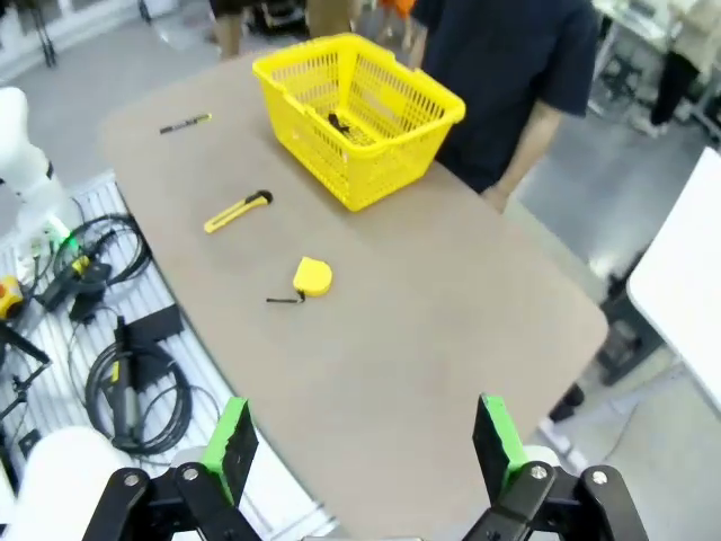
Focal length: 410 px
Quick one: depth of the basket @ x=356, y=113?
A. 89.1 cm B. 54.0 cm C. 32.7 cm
A. 89.1 cm

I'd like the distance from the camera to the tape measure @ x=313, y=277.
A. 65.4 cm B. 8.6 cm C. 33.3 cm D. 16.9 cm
A. 65.4 cm

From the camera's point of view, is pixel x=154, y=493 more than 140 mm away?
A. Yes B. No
B. No

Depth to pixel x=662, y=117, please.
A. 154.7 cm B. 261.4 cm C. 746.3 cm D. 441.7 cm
B. 261.4 cm

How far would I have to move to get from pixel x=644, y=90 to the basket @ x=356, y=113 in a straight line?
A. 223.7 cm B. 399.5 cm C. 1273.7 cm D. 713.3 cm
B. 399.5 cm

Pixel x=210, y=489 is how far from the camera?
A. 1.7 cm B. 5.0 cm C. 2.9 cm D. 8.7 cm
D. 8.7 cm

